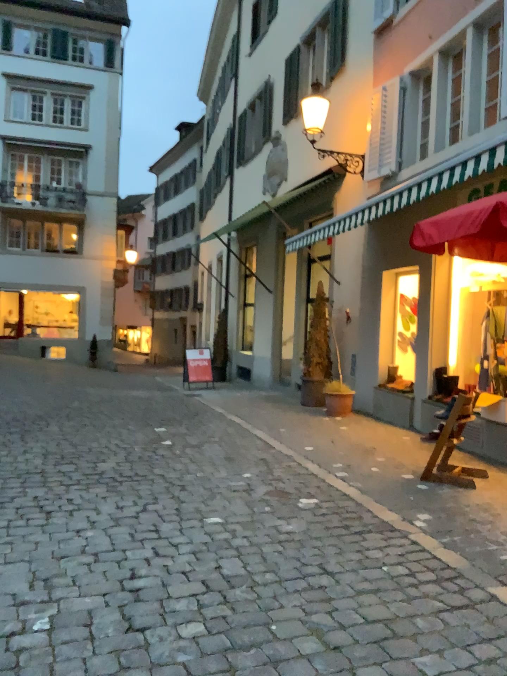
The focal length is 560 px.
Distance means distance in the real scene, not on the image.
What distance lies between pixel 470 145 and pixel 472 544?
275 cm

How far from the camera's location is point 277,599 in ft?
8.78

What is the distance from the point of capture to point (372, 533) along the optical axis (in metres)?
3.60

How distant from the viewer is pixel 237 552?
321cm

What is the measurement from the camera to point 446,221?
3068 mm

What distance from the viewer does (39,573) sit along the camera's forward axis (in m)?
2.85

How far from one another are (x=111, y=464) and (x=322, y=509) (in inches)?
77.2

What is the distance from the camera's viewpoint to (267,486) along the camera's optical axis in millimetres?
4543

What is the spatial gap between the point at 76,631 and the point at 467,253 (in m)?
2.79

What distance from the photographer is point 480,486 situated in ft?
15.1

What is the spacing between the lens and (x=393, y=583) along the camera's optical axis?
290 cm

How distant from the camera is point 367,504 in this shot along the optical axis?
4.18m

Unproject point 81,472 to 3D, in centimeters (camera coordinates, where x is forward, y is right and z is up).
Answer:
(464, -141, -117)

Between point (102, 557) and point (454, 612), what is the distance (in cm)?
182

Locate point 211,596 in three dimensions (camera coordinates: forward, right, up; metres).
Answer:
(2.68, -0.20, -1.27)

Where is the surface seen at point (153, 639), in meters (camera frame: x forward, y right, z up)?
(2.32, -0.41, -1.27)
